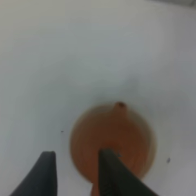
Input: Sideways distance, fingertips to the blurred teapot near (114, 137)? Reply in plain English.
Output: Around 6.1 centimetres right.
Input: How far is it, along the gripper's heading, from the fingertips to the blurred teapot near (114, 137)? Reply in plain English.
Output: Roughly 15.7 centimetres ahead of the tips.
